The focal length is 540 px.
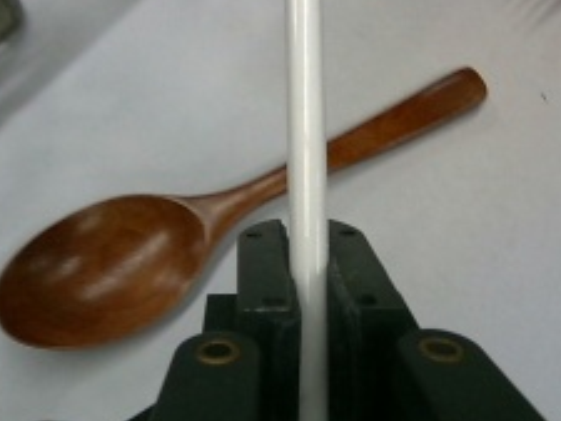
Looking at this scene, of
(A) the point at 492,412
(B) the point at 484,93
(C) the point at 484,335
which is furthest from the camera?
(B) the point at 484,93

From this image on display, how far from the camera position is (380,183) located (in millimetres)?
195

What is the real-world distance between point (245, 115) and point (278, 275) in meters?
0.12

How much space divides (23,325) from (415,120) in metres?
0.15

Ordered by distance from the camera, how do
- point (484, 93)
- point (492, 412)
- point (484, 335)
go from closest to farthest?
1. point (492, 412)
2. point (484, 335)
3. point (484, 93)

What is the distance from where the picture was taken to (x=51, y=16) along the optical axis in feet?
0.64

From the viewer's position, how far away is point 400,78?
0.684 ft

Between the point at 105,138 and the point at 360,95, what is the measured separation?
93mm

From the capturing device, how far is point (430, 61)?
213mm

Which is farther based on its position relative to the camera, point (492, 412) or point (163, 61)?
point (163, 61)

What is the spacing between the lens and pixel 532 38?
223 millimetres

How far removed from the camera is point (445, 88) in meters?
0.20

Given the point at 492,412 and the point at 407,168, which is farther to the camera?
the point at 407,168

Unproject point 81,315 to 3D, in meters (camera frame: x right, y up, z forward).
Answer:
(-0.059, -0.031, 0.156)

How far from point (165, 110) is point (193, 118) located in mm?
10

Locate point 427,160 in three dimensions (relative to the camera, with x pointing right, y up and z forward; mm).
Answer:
(53, 18, 200)

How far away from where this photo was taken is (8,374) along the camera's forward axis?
0.16 meters

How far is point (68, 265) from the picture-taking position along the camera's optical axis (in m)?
0.16

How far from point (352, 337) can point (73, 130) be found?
0.14 m

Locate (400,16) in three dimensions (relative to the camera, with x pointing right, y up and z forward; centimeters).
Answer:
(4.7, 7.6, 21.7)

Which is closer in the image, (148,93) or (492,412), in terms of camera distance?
(492,412)

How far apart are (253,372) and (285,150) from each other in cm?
13.4

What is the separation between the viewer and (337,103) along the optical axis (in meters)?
0.20
